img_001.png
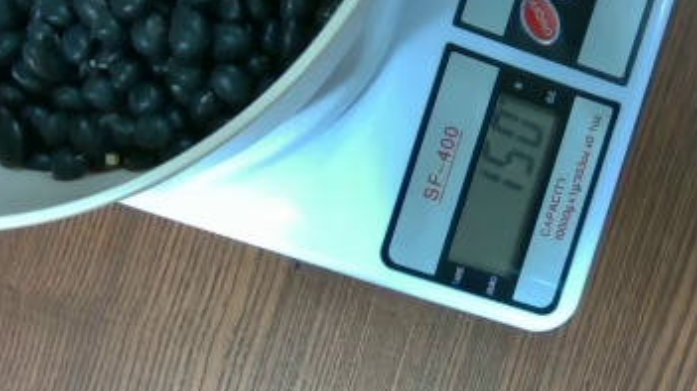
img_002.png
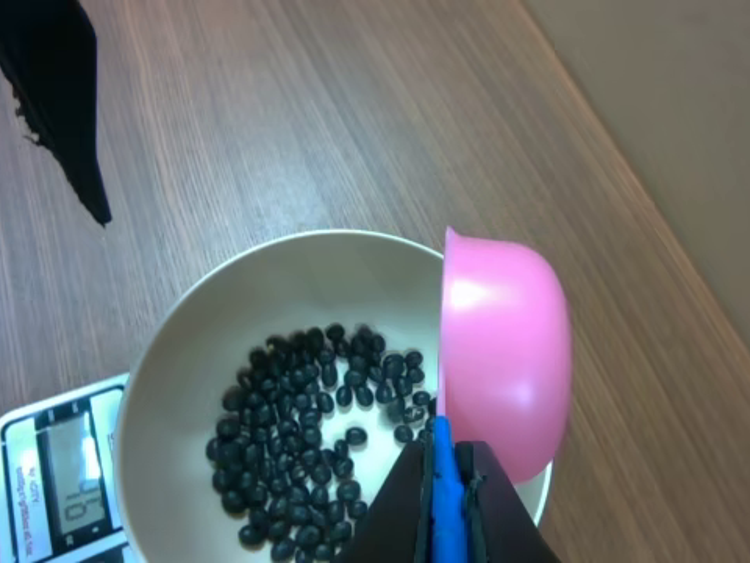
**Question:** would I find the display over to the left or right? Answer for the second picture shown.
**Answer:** left

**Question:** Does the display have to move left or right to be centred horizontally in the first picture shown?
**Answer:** left

